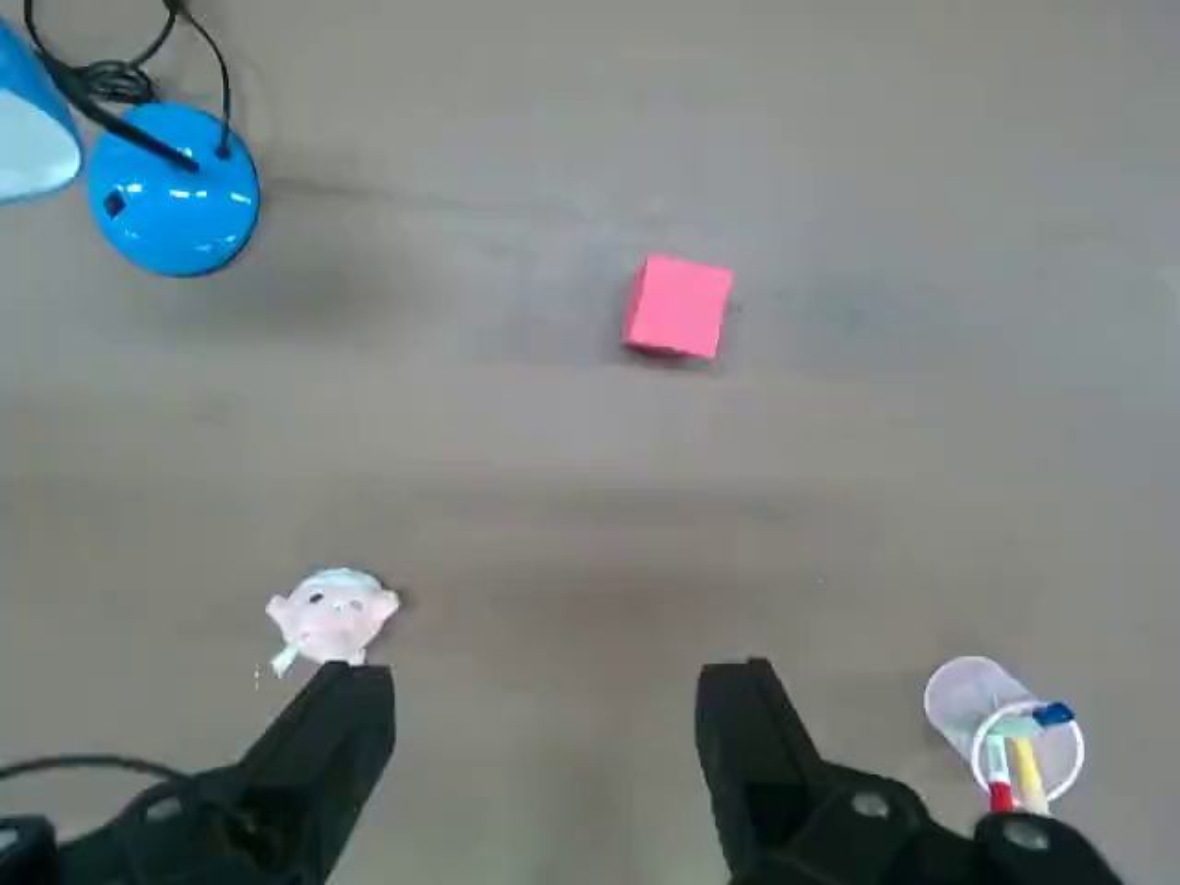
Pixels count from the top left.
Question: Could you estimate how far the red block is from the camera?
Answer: About 0.494 metres.

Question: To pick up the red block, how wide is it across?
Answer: About 0.064 metres, judging by the image.

